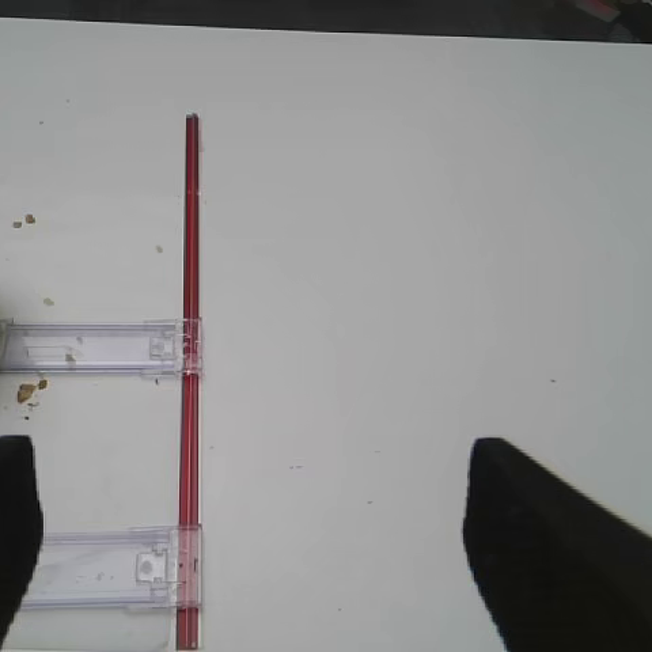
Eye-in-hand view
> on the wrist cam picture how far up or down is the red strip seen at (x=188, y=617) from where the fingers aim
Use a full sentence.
In tool coordinates, the vertical delta from the gripper's pointing axis to the red strip seen at (x=188, y=617) is 18.1 cm down.
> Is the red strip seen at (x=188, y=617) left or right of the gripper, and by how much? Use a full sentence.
Centering the tool tip on the red strip seen at (x=188, y=617) calls for a sideways translation of 3.0 cm left.
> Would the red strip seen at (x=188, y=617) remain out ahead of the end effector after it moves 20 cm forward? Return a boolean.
false
